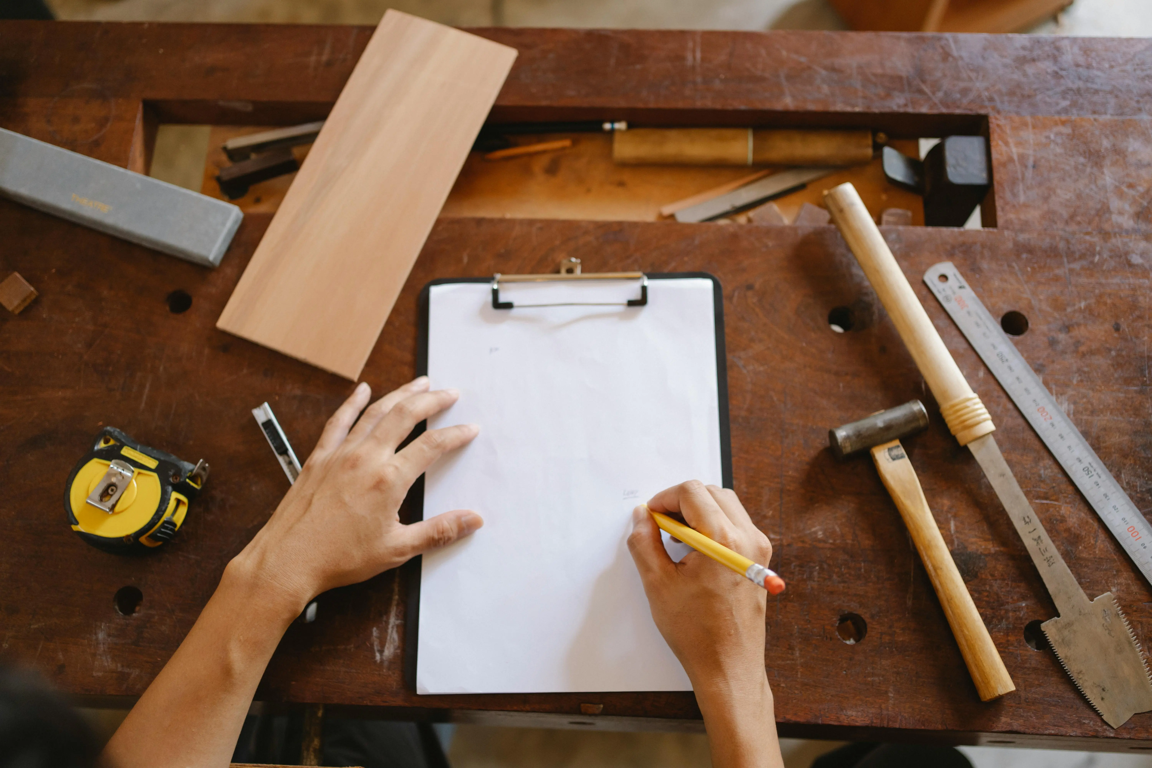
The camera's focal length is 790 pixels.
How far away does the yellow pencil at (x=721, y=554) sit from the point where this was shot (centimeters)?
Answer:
about 47.0 cm
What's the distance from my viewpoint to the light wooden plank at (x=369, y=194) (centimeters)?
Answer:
about 61.4 cm
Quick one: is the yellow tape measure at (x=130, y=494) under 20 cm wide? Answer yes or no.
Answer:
yes
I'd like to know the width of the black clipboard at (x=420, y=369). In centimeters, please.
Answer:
about 25.7 cm
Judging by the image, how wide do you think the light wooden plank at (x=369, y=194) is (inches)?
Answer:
about 4.3 in
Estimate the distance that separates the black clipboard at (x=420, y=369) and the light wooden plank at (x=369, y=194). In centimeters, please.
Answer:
about 14.8 cm
